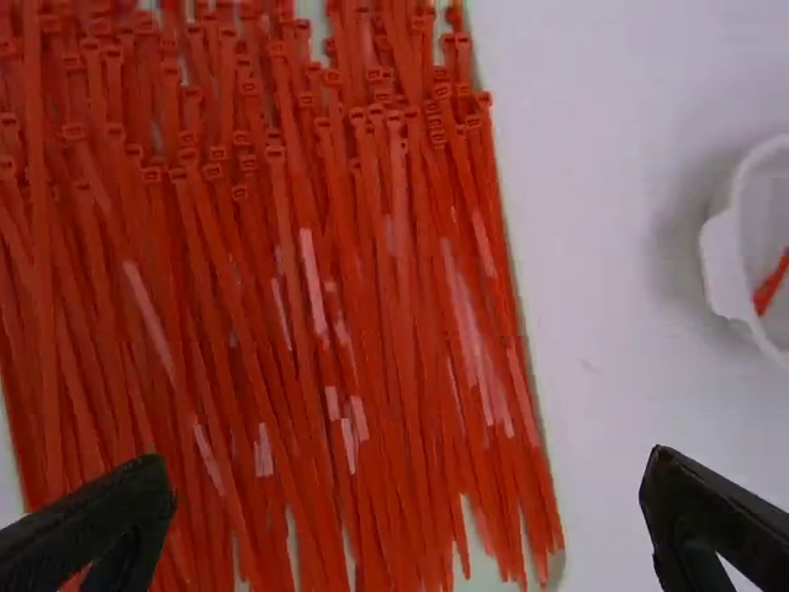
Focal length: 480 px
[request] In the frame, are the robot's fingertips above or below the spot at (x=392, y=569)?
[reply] above
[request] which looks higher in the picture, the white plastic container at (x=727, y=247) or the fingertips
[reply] the white plastic container at (x=727, y=247)
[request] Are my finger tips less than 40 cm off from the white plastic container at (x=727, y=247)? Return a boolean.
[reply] true
